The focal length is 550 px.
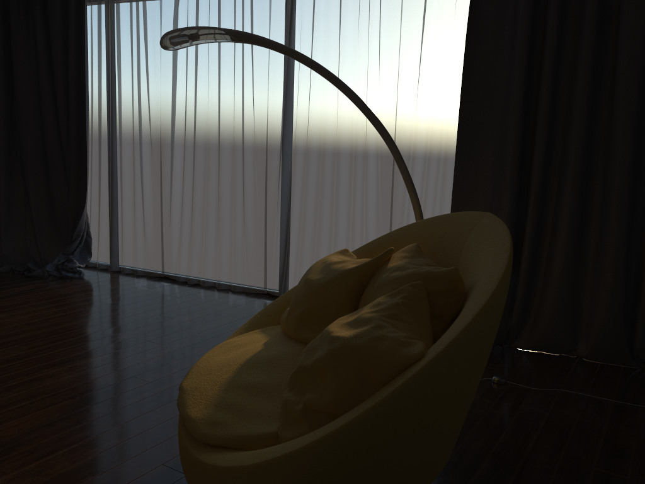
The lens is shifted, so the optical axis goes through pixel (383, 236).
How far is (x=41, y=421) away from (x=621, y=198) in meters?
3.08

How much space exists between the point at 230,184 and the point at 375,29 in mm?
1746

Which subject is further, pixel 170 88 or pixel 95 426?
pixel 170 88

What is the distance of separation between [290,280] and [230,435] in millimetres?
2948

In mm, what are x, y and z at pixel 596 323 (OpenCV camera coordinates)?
(1284, 526, 3347)

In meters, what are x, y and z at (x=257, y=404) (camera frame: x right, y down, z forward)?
(-0.39, 0.52, 1.72)

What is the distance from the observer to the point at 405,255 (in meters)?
2.20

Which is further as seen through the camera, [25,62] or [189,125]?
[25,62]

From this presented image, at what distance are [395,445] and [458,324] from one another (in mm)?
345

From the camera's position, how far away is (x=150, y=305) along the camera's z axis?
4.18 m

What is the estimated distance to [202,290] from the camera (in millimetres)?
4729

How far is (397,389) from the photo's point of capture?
1340mm

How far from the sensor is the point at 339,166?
4.17 metres

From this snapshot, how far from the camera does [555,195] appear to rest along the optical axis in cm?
338

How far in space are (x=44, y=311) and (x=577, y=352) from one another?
3.64m

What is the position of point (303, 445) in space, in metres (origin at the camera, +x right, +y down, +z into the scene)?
(-0.19, 0.50, 1.33)

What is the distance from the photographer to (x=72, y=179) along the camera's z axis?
5047mm

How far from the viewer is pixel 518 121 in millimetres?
3273

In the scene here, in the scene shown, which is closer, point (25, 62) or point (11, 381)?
point (11, 381)

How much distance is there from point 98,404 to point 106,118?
3.34 metres

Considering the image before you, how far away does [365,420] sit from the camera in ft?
4.34

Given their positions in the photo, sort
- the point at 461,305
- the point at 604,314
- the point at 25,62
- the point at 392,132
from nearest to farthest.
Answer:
the point at 461,305, the point at 604,314, the point at 392,132, the point at 25,62

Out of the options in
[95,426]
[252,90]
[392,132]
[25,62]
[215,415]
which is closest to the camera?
[215,415]
